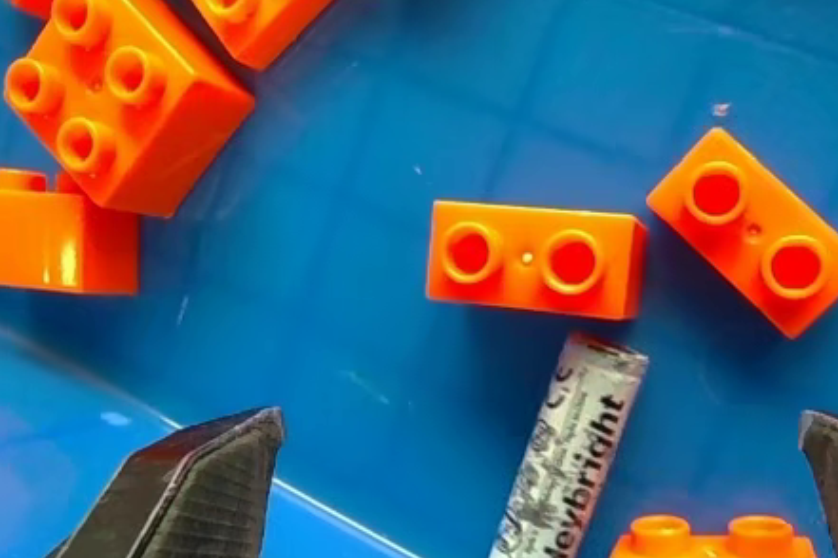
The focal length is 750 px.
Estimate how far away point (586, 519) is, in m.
0.13
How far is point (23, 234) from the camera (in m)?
0.15
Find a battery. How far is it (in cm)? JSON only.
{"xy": [597, 380], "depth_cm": 12.8}
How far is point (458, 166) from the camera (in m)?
0.14
